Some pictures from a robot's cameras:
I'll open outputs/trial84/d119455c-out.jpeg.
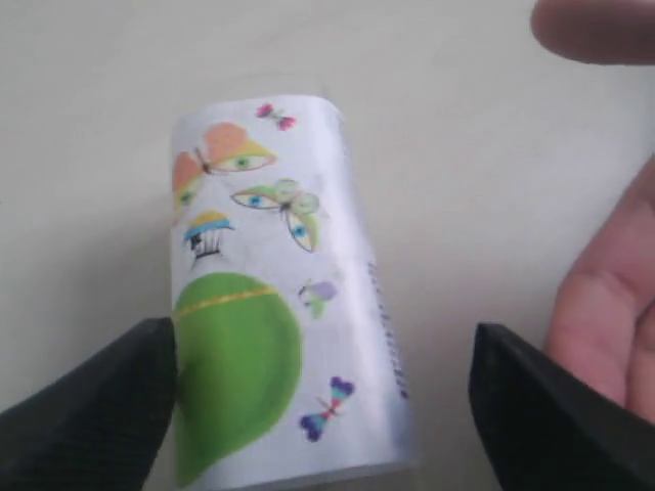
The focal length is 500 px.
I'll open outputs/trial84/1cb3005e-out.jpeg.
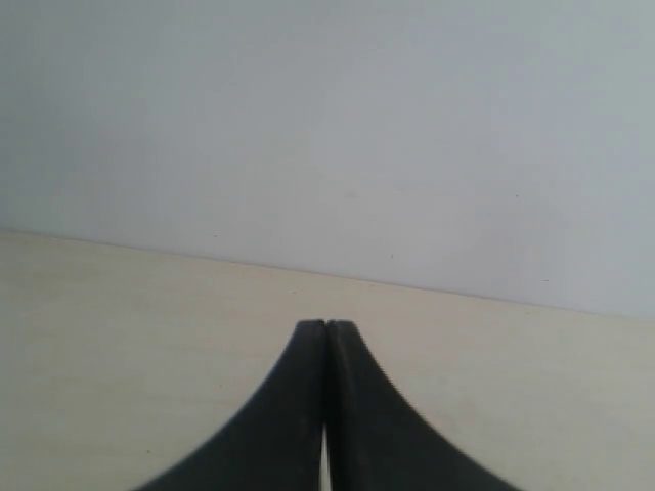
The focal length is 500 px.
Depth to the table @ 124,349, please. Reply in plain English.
It's 47.9 cm away.
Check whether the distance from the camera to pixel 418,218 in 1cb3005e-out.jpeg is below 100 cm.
yes
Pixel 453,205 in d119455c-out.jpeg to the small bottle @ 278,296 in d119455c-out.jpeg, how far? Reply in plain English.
Best guess: 12.1 cm.
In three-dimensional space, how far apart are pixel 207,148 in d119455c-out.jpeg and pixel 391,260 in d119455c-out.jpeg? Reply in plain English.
roughly 9.2 cm
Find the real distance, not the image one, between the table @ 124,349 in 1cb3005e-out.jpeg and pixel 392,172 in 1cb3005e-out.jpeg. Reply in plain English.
About 39.1 cm.
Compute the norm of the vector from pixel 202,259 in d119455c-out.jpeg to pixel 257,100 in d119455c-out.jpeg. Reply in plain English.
That's roughly 5.7 cm.
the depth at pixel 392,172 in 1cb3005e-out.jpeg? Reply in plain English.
67.8 cm, roughly.
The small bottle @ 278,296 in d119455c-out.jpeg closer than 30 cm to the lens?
yes
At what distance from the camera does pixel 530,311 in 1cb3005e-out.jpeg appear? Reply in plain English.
About 75.3 cm from the camera.
